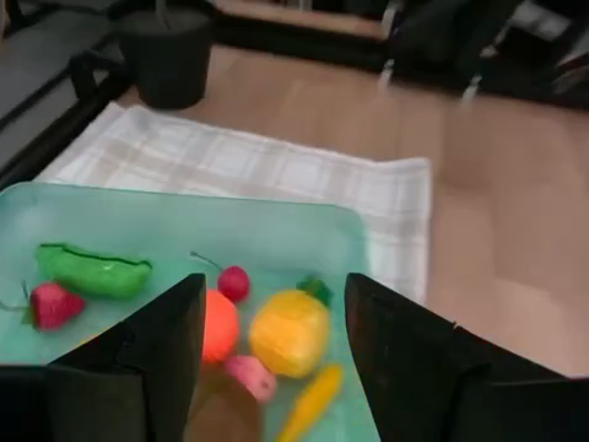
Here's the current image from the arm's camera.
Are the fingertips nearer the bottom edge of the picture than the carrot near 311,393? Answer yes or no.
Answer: no
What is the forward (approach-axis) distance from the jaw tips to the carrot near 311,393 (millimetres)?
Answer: 97
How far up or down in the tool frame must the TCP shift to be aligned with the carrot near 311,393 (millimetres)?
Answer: down by 124
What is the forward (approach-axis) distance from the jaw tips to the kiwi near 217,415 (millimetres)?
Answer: 61
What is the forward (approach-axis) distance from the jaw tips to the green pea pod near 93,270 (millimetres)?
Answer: 157
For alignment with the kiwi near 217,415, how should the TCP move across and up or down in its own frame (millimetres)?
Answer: left by 22, down by 106
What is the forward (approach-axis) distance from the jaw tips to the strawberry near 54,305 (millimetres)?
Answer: 134
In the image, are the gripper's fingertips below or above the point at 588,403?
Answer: above
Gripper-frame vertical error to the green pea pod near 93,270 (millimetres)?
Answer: down by 71
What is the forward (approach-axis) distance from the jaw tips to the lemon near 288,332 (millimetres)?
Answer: 105
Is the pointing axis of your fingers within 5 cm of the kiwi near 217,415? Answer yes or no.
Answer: no
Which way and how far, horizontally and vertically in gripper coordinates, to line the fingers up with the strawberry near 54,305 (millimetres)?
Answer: left by 136, down by 86
